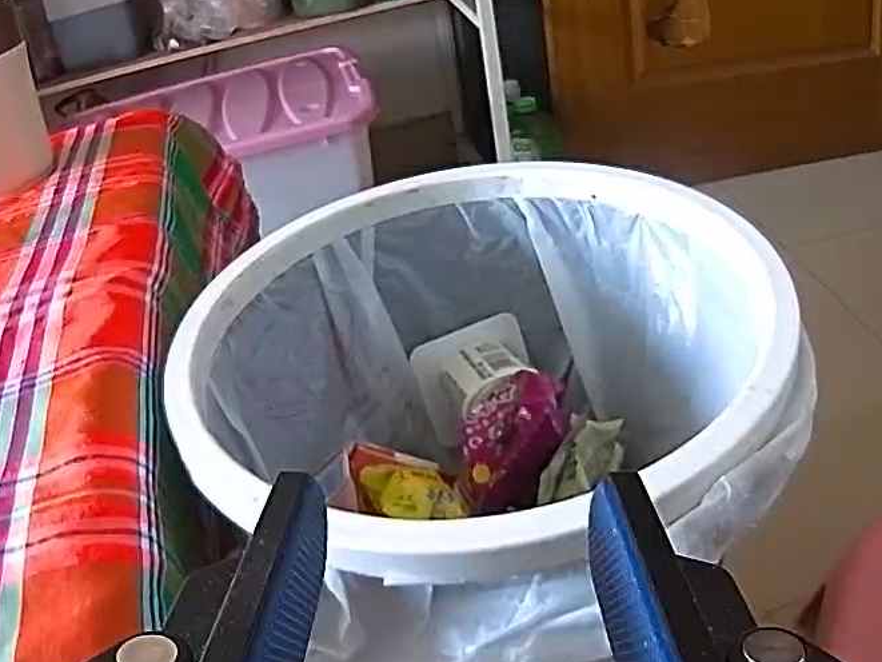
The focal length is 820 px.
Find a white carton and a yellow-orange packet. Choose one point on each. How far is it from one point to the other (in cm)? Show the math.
White carton: pixel (478, 371), depth ≈ 39.3 cm
Yellow-orange packet: pixel (404, 485), depth ≈ 33.1 cm
Difference across the image ≈ 5.2 cm
Depth difference = 39.3 - 33.1 = 6.2 cm
Total distance = √(difference across the image² + depth difference²) = √(5.2² + 6.2²) = 8.1 cm
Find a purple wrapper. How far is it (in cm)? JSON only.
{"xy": [518, 431], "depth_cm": 34.1}
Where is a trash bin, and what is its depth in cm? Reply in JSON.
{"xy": [765, 318], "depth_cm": 27.7}
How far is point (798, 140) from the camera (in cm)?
141.1
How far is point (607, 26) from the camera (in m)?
1.260
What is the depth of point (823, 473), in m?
0.855
